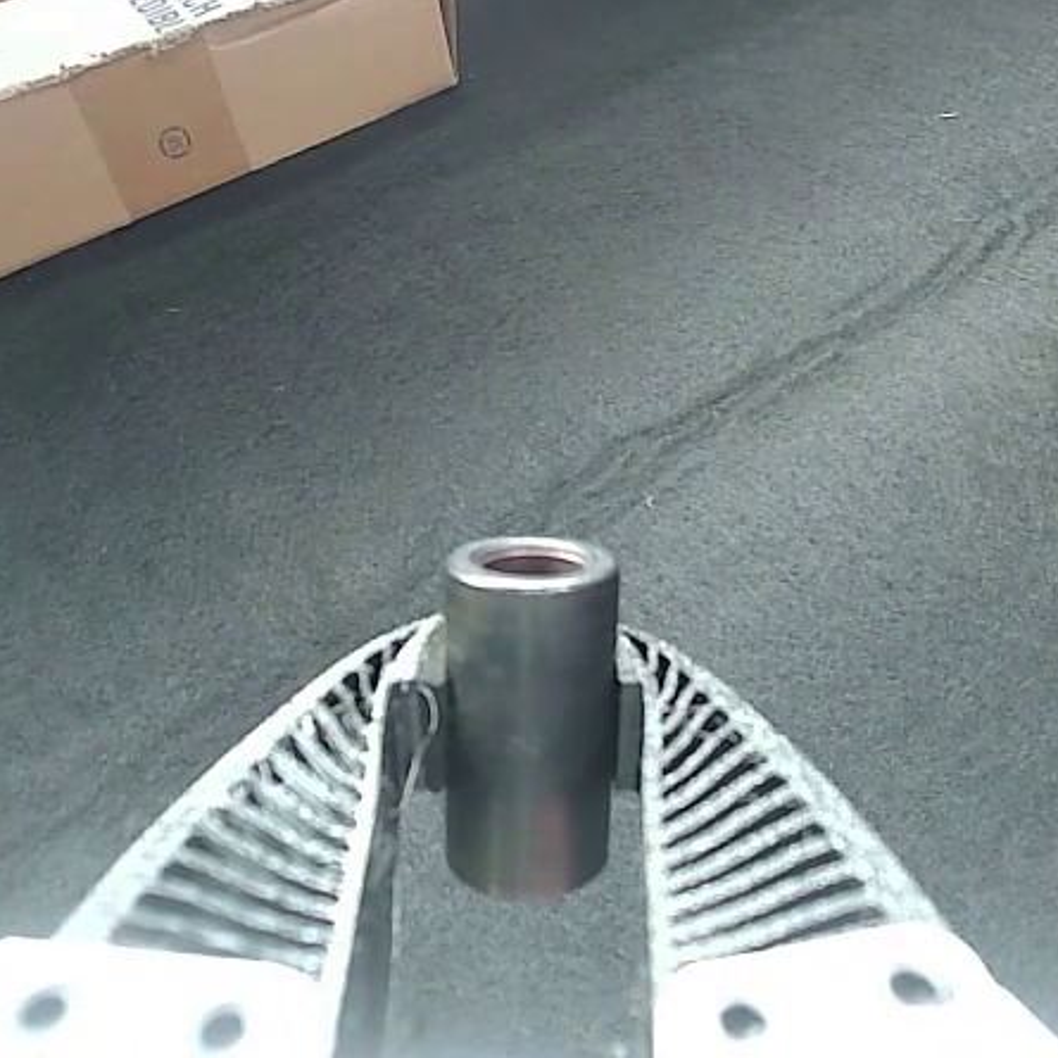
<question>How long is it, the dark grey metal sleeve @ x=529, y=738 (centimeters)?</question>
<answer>approximately 3.9 cm</answer>
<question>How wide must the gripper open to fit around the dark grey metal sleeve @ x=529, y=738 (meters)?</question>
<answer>approximately 0.020 m</answer>
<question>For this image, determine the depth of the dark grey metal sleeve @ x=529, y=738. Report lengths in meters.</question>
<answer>approximately 0.116 m</answer>
